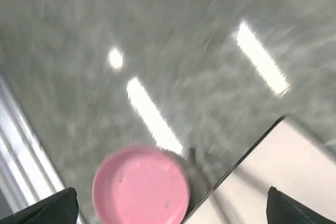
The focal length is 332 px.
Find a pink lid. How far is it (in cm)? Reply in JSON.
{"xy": [140, 194], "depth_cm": 40.1}
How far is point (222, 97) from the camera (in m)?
0.38
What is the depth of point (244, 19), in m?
0.37
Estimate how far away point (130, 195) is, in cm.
40.3
